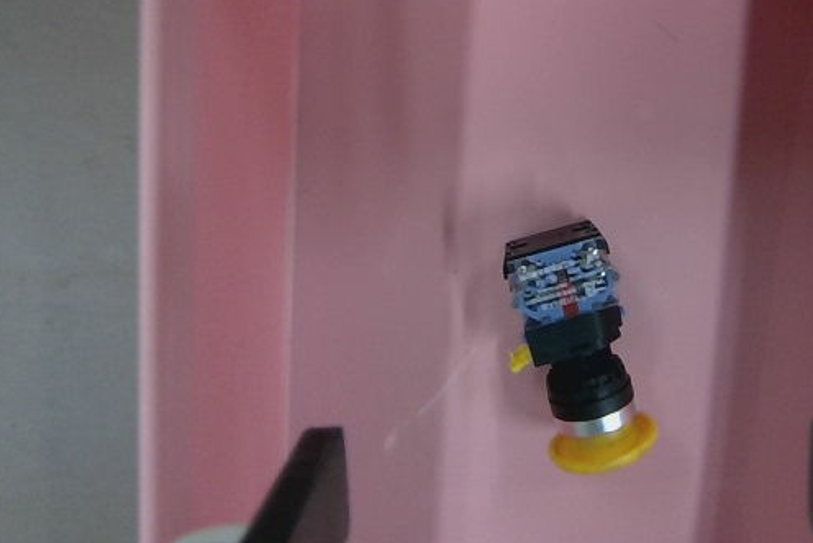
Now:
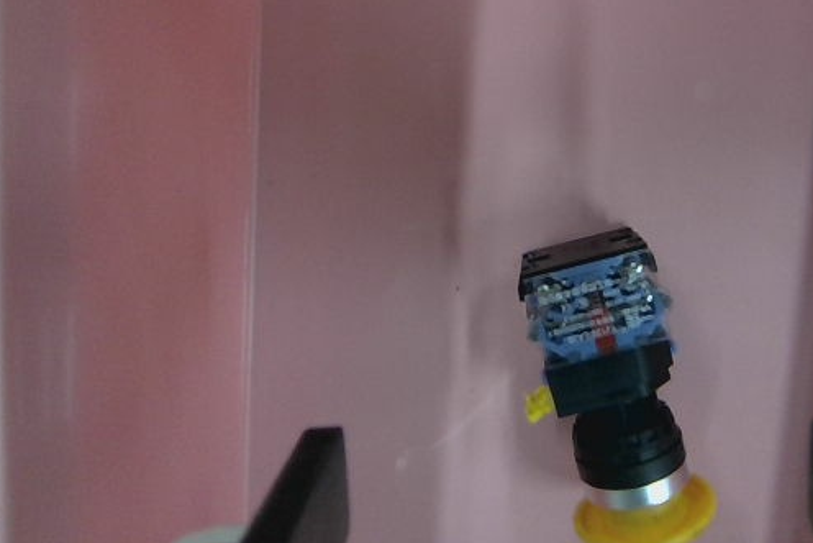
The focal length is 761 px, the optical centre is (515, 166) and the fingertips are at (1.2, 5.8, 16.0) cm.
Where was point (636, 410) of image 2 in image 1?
[595, 360]
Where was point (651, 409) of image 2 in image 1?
[606, 359]
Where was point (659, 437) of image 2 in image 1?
[612, 380]
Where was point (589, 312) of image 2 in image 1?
[557, 285]
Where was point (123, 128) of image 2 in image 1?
[218, 157]
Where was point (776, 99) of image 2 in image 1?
[701, 118]
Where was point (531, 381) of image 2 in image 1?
[514, 340]
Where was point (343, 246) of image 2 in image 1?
[364, 241]
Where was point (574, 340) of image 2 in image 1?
[546, 307]
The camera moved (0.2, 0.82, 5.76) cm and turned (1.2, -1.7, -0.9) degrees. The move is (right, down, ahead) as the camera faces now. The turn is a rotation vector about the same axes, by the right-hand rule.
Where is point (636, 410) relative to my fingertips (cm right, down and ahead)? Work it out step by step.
Match in image 1: (595, 360)
Lens distortion: small
Corrected for the turn = (595, 360) rotated by (-1.2, 1.7, 0.9) degrees = (615, 379)
Disparity in y = 379 - 410 = -31 px
Pixels from centre = 379 - 166 = 213 px
Depth = (focal length * move down - pixels from centre * move ahead) / disparity = (761 * 0.82 - 213 * 5.76) / (-31) = (624.02 - 1226.88) / (-31) = -602.86 / (-31) = 19.4 cm
Right of the camera = (x - centre x) * depth / focal length = (636 - 515) * 19.4 / 761 = 3.1 cm
Down from the camera = (y - centre y) * depth / focal length = (410 - 166) * 19.4 / 761 = 6.2 cm
Offset = (right, down, depth) - fingertips = (3.1, 6.2, 19.4) - (1.2, 5.8, 16.0) = (1.9, 0.4, 3.4) cm
Between the fingers? no
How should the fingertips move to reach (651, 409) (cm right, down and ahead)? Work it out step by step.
Match in image 1: (606, 359)
Lens distortion: small
Corrected for the turn = (606, 359) rotated by (-1.2, 1.7, 0.9) degrees = (626, 378)
Disparity in y = 378 - 409 = -31 px
Pixels from centre = 378 - 166 = 212 px
Depth = (focal length * move down - pixels from centre * move ahead) / disparity = (761 * 0.82 - 212 * 5.76) / (-31) = (624.02 - 1221.12) / (-31) = -597.1 / (-31) = 19.3 cm
Right of the camera = (x - centre x) * depth / focal length = (651 - 515) * 19.3 / 761 = 3.4 cm
Down from the camera = (y - centre y) * depth / focal length = (409 - 166) * 19.3 / 761 = 6.2 cm
Offset = (right, down, depth) - fingertips = (3.4, 6.2, 19.3) - (1.2, 5.8, 16.0) = (2.2, 0.4, 3.3) cm
Between the fingers? no
